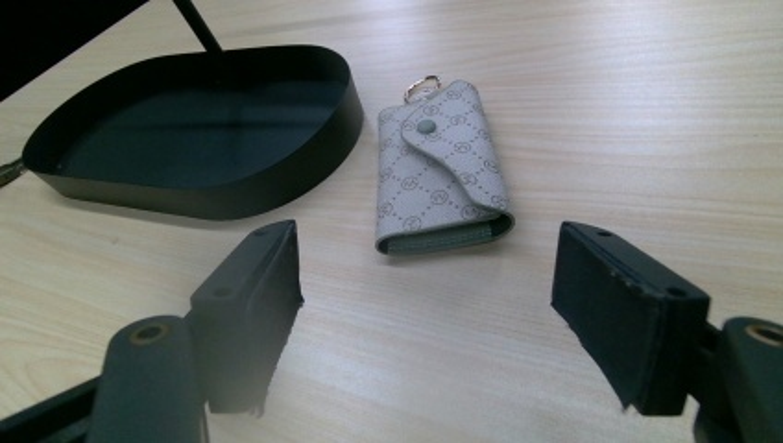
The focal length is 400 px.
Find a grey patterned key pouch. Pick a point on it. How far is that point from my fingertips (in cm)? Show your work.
Where the fingertips would meet: pixel (422, 244), depth ≈ 11.2 cm
Grey patterned key pouch: pixel (442, 189), depth ≈ 19.3 cm
Forward = object depth − fingertip depth = 19.3 − 11.2 = 8.1 cm
Right of the fingertips ≈ 1.6 cm
Down from the fingertips ≈ -2.2 cm
Straight-line distance = √(forward² + right² + down²) = √(8.1² + 1.6² + (-2.2)²) = 8.5 cm
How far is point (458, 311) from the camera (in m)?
0.174
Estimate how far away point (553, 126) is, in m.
0.232
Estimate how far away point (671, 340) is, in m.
0.065
